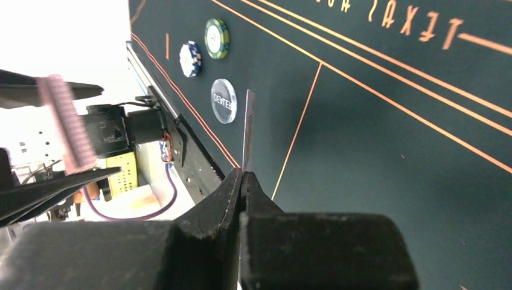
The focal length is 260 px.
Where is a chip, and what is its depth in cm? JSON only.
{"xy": [215, 30], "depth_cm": 26.8}
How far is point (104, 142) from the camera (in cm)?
41.1
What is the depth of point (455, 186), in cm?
12.5
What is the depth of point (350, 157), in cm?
17.2
